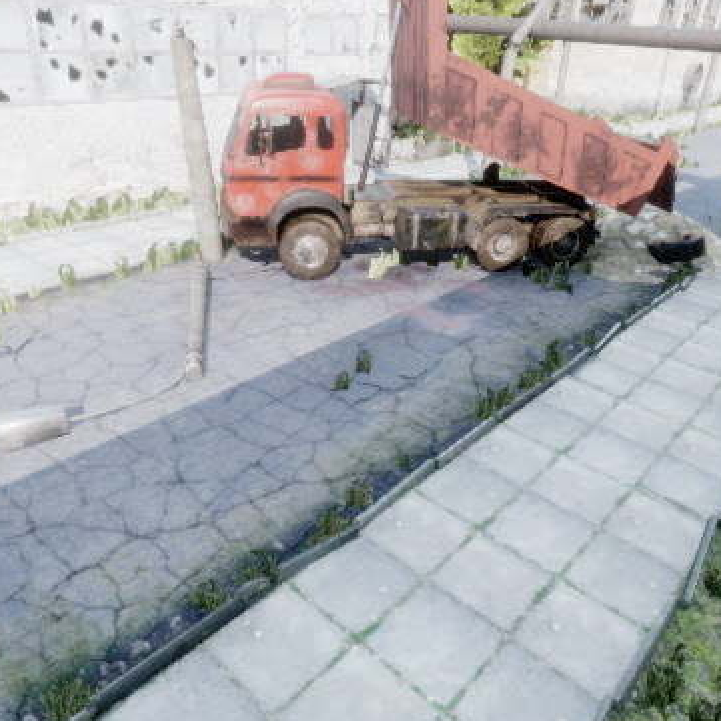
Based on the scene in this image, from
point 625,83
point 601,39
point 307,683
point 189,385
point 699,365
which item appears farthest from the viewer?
point 625,83

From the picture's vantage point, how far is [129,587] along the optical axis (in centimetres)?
657

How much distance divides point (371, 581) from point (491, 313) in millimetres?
7206

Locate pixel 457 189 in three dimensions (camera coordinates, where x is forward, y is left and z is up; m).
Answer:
(14.71, -2.31, 4.05)

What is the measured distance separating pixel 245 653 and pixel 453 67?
1060 centimetres

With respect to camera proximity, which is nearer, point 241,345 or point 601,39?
point 241,345

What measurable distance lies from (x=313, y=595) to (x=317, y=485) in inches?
65.2

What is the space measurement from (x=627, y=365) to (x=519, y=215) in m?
4.60

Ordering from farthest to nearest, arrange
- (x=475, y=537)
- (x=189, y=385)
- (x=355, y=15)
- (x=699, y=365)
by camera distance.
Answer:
(x=355, y=15) → (x=699, y=365) → (x=189, y=385) → (x=475, y=537)

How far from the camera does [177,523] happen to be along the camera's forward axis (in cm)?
735

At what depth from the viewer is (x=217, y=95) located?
19415 mm

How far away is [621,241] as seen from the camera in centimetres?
1567

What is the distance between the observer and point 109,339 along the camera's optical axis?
1114cm

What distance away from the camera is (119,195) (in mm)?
17912

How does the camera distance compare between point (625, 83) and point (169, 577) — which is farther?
point (625, 83)

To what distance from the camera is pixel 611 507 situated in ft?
25.3

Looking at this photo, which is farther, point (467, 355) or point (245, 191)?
point (245, 191)

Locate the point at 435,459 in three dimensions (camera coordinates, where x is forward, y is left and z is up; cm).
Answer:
(822, -98, -124)

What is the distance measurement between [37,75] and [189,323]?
9.27 m

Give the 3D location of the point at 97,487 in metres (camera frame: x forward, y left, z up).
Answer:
(7.85, 3.08, -1.47)

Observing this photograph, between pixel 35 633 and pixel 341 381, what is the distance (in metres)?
5.03

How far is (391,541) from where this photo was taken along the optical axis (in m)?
7.17

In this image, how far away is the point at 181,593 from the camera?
651 centimetres
